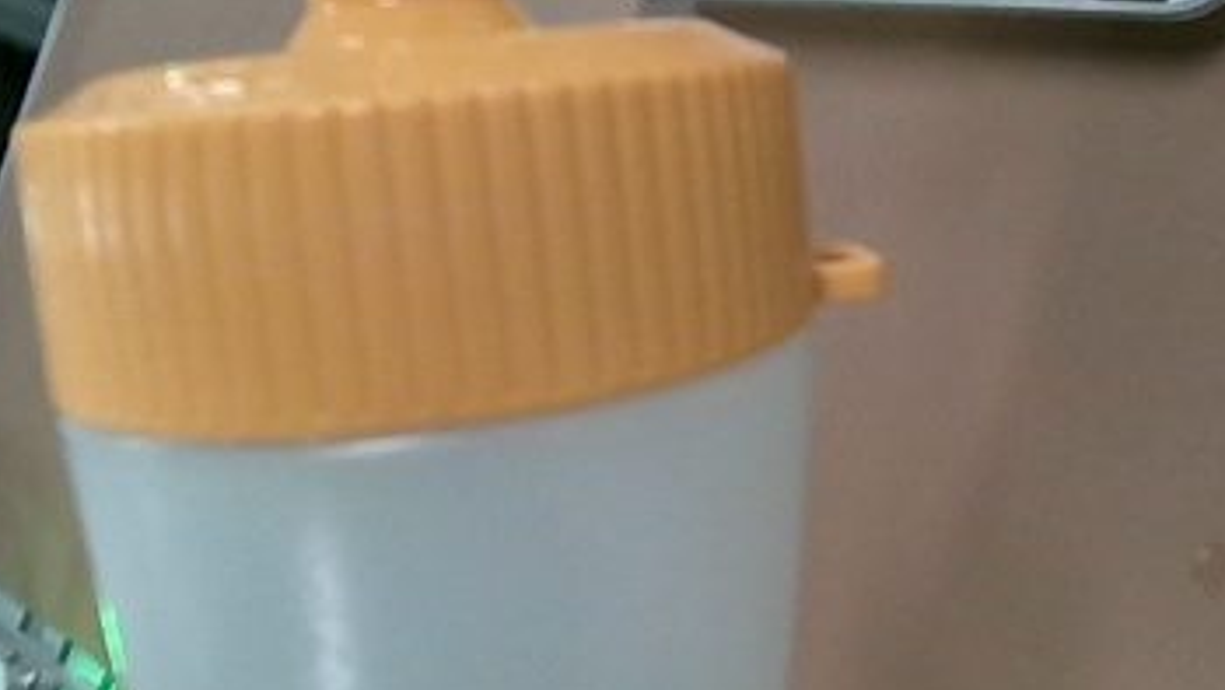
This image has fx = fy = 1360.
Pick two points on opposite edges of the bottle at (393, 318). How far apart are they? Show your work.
True size ~ 5.2 cm
Edges: (40, 318), (810, 318)
Size in pixels = 810 - 40 = 770 px
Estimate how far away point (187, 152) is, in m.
0.078
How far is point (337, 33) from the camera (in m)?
0.088
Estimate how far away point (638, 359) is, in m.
0.085
